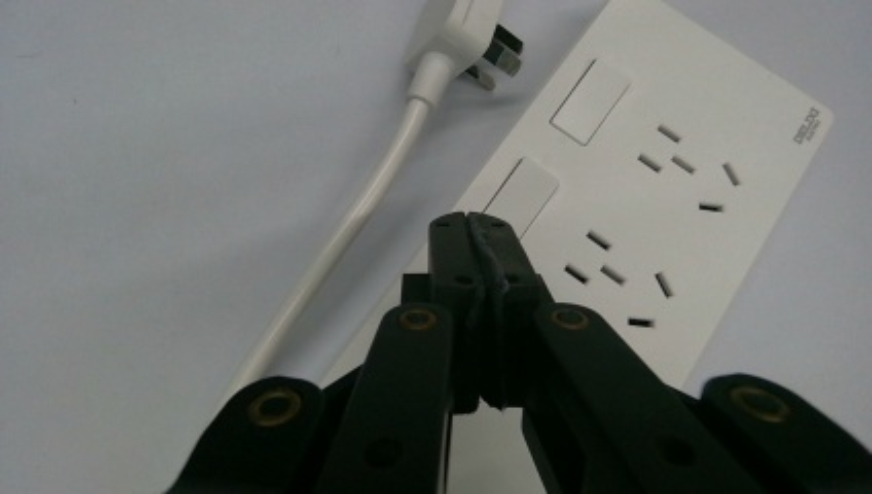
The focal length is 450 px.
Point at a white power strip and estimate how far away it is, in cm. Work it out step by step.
Pixel: (640, 175)
Endpoints: (532, 107), (755, 251)
Span in pixels = sqrt((755 - 532)^2 + (251 - 107)^2) = 265 px
Actual span: about 8.2 cm
Depth = focal length * actual span / span in pixels = 450 * 8.2 / 265 = 13.9 cm
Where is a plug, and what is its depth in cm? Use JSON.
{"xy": [461, 36], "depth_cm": 13.8}
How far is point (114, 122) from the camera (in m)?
0.160
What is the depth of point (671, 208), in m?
0.137
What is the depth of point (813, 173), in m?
0.167
